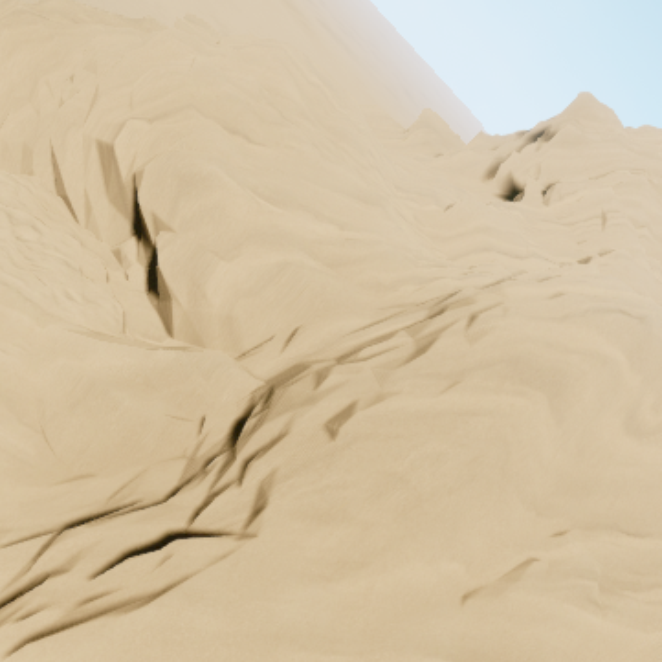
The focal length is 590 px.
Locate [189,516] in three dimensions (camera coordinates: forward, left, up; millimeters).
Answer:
(10379, 2397, -3261)

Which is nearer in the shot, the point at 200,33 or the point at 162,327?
the point at 162,327

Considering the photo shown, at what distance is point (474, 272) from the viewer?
43.9 feet

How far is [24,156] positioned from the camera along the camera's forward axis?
1911 cm

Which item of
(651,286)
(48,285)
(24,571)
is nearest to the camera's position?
(24,571)

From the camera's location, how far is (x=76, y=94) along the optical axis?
16.6 metres

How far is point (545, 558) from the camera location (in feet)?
31.9

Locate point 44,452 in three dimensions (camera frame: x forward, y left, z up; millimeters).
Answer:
(13080, 5809, -2612)

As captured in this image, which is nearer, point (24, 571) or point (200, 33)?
point (24, 571)

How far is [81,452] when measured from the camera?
12.9 metres

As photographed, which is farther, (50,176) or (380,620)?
(50,176)

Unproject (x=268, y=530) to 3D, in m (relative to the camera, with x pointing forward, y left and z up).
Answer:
(8.77, 0.91, -3.03)

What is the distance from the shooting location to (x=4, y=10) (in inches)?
798

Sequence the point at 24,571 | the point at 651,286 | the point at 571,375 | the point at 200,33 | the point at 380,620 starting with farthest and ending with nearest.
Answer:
the point at 200,33 > the point at 651,286 > the point at 24,571 > the point at 571,375 > the point at 380,620

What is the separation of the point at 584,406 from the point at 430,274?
16.8 ft

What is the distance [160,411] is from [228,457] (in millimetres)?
2239

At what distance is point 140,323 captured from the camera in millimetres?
16084

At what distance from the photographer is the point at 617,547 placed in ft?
33.4

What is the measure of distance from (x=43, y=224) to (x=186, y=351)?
6.00 metres

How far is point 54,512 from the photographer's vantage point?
38.8 feet

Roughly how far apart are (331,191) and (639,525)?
34.0 ft

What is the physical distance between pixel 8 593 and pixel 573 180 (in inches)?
754

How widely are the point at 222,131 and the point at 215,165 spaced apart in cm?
156
